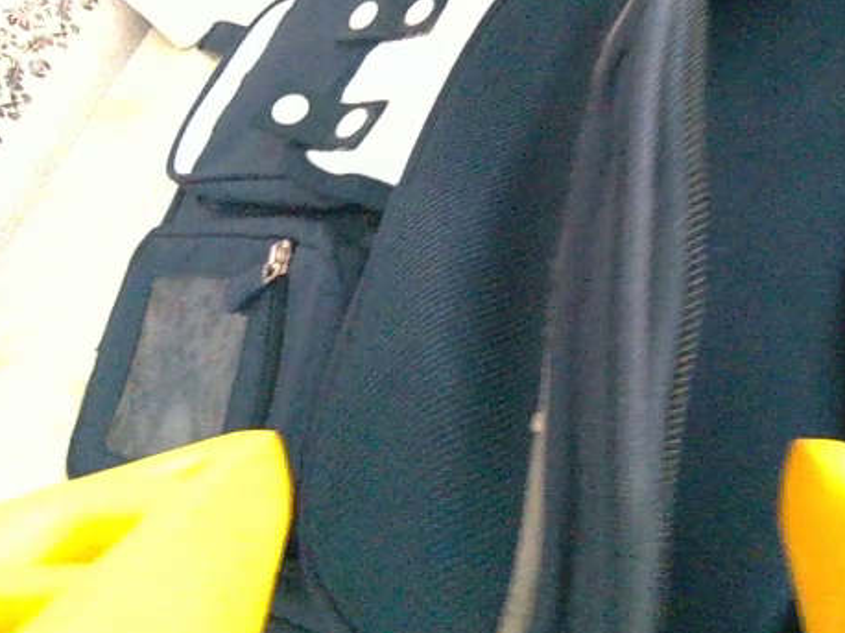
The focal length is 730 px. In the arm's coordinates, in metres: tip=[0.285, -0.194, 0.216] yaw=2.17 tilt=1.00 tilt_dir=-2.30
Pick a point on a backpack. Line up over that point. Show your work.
Backpack: pixel (842, 130)
Spot straight below the gripper: (650, 524)
Offset right in the image ≈ 0.052 m
Offset up in the image ≈ 0.083 m
Image right, in the arm's axes = (cos(yaw), sin(yaw)) = (cos(2.17), sin(2.17)) = (-0.564, 0.826)
Image up, in the arm's axes = (-sin(yaw), cos(yaw)) = (-0.826, -0.564)
Move = offset right × image right + offset up × image up = 0.052 × (-0.564, 0.826) + 0.083 × (-0.826, -0.564) = (-0.098, -0.004) m
New position = tip + move = (0.285, -0.194) + (-0.098, -0.004) = (0.187, -0.198) m
Distance to move = √((-0.098)² + (-0.004)²) = 0.098 m
Already lined up (within 0.02 m)? 0.098 ≥ 0.02, so no
